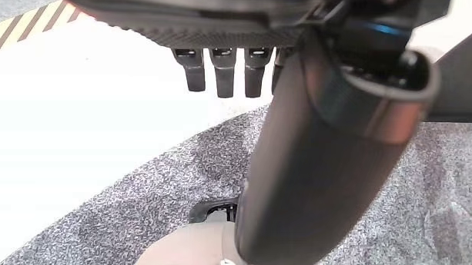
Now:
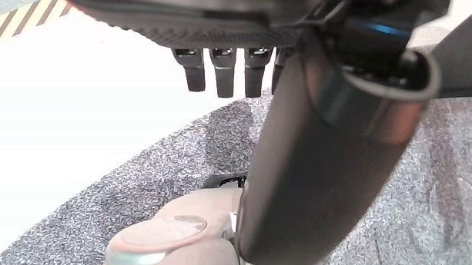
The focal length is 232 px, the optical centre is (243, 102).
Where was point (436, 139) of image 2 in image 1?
[429, 161]
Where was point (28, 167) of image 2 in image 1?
[3, 193]
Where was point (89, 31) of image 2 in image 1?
[73, 47]
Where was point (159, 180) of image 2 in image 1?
[143, 207]
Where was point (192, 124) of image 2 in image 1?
[180, 146]
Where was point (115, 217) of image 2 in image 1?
[94, 249]
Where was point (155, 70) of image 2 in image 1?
[142, 89]
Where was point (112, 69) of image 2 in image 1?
[95, 87]
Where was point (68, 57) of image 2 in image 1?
[49, 75]
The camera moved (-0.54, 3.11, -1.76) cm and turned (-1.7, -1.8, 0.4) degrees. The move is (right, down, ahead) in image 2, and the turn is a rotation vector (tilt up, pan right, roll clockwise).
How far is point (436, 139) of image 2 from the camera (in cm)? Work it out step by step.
Match in image 1: (429, 161)
Lens distortion: small
With the camera's turn undone = (429, 161) rotated by (1.7, 1.8, -0.4) degrees = (440, 154)
Parallax in y = 154 − 139 = 15 px
Pixels from centre = 154 − 102 = 52 px
Depth = (focal length × move down − pixels from centre × move ahead) ÷ parallax = (232 × 3.11 − 52 × (-1.76)) ÷ 15 = (721.52 − (-91.52)) ÷ 15 = 813.04 ÷ 15 = 54.2 cm
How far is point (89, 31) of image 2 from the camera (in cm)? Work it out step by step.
Match in image 1: (73, 47)
Lens distortion: small
With the camera's turn undone = (73, 47) rotated by (1.7, 1.8, -0.4) degrees = (82, 42)
Parallax in y = 42 − 31 = 11 px
Pixels from centre = 42 − 102 = -60 px
Depth = (focal length × move down − pixels from centre × move ahead) ÷ parallax = (232 × 3.11 − (-60) × (-1.76)) ÷ 11 = (721.52 − 105.6) ÷ 11 = 615.92 ÷ 11 = 56.0 cm
